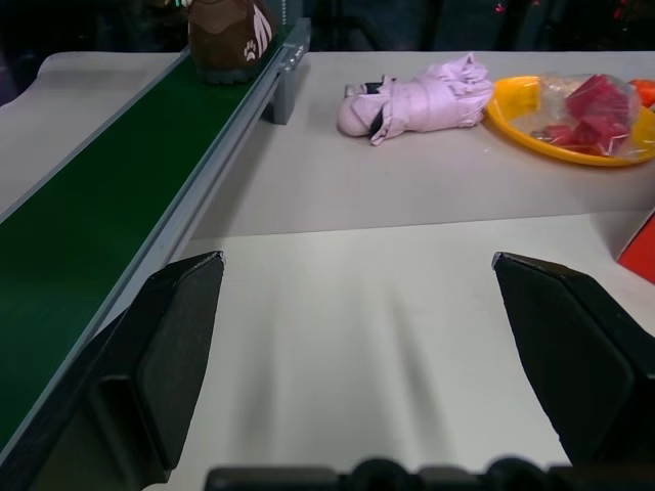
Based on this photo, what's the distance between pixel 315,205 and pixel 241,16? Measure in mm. 165
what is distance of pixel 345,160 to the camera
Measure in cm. 37.6
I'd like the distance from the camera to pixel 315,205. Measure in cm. 32.9
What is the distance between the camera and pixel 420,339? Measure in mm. 242
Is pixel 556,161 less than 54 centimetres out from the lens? yes
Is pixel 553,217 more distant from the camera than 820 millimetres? no
